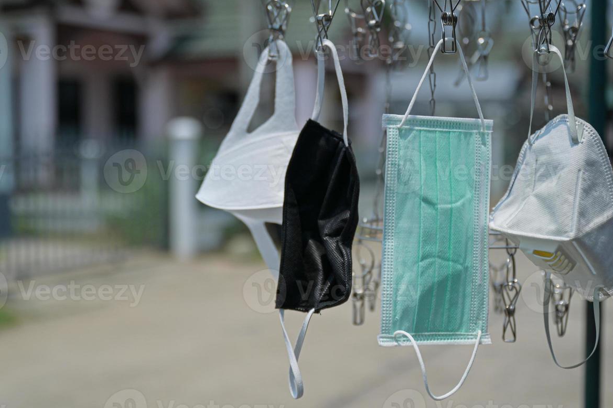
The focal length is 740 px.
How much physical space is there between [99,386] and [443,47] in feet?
11.8

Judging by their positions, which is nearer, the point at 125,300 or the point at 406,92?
the point at 125,300

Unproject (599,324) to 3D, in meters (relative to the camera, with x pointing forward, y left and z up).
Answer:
(2.09, -0.82, -0.34)

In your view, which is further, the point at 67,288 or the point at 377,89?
the point at 377,89

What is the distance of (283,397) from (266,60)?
2.80 m

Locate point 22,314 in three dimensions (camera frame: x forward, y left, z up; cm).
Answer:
(625, 239, -93)

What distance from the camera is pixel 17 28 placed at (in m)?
10.1

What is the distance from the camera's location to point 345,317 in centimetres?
635

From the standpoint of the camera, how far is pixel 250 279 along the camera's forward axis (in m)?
7.75

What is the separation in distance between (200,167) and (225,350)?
3.51m

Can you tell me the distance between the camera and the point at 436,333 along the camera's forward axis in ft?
6.49

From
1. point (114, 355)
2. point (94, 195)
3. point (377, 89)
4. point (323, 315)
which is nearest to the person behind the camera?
point (114, 355)

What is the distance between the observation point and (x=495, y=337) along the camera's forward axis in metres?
6.01

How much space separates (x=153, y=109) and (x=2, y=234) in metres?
6.26

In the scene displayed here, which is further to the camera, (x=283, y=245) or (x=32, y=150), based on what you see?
(x=32, y=150)

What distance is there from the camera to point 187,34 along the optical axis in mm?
13569

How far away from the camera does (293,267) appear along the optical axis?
1948 mm

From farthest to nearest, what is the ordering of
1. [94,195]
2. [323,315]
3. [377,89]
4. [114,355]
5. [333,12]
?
[377,89] → [94,195] → [323,315] → [114,355] → [333,12]

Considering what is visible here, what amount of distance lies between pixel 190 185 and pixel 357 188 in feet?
22.4

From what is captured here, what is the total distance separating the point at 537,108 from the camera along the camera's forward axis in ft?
50.0

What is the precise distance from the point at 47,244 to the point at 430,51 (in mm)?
6141

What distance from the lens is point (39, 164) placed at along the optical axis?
281 inches

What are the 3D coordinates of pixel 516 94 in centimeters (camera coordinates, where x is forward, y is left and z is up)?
(1896, -538, 280)
